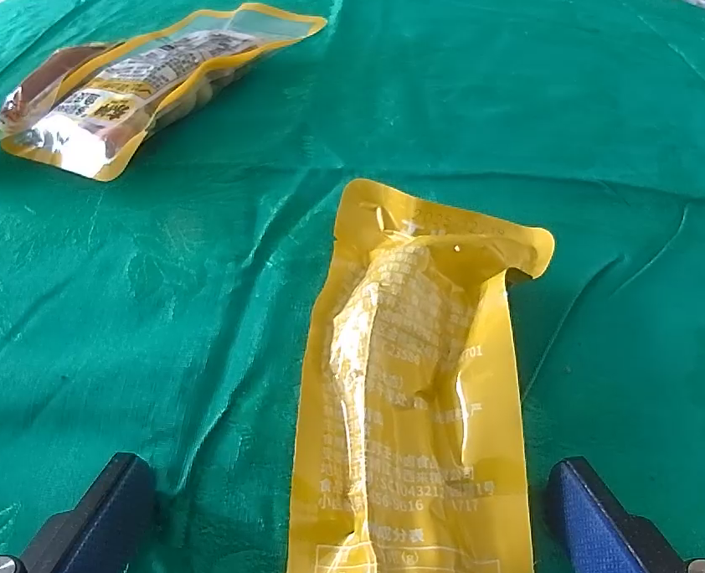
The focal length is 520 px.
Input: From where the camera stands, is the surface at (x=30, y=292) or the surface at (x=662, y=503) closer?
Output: The surface at (x=662, y=503), it seems.
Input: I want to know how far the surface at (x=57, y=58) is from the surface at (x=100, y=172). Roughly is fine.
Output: About 0.10 meters, straight-line.
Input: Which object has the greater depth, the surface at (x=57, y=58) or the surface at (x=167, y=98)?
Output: It would be the surface at (x=57, y=58).
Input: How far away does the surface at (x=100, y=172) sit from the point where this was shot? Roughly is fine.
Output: Somewhere near 0.16 meters.
